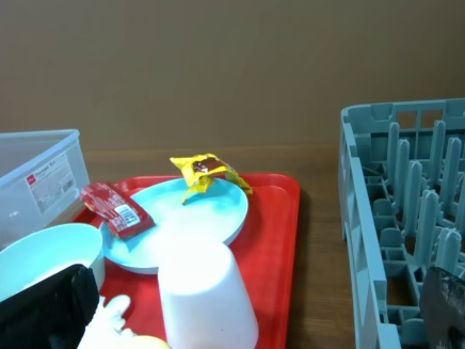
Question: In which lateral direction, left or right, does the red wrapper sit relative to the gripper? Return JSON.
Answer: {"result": "left"}

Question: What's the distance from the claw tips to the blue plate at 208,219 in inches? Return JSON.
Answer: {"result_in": 14.0}

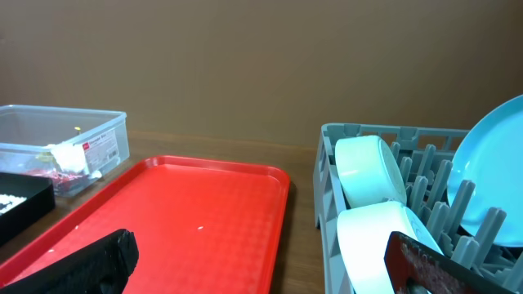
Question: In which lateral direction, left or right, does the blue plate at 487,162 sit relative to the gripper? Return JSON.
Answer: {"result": "right"}

